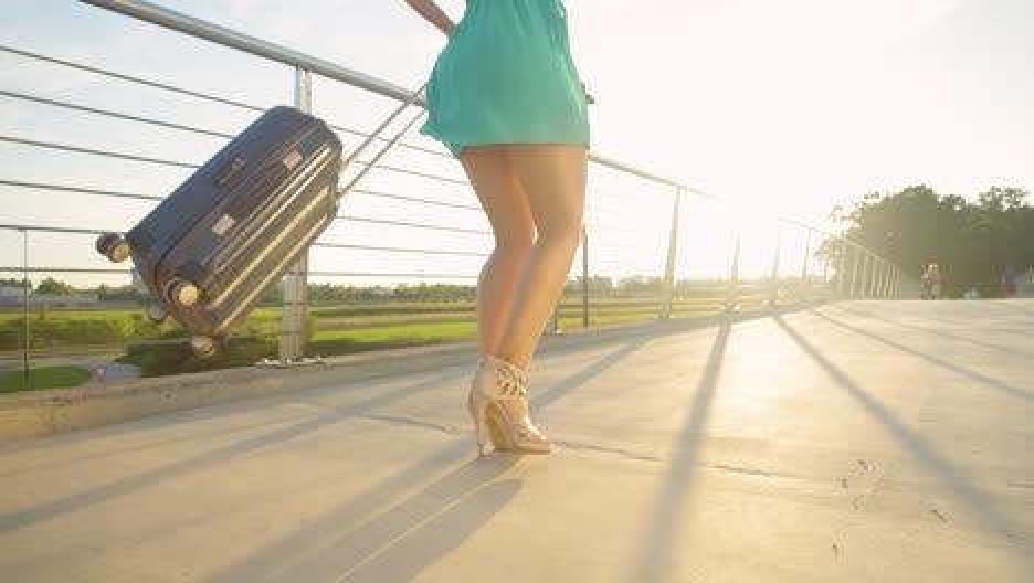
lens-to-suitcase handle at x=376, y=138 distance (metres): 2.89
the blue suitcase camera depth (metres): 2.33
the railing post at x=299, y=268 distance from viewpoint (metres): 3.58
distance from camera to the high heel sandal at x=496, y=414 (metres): 2.40
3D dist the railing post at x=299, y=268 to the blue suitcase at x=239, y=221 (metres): 1.26
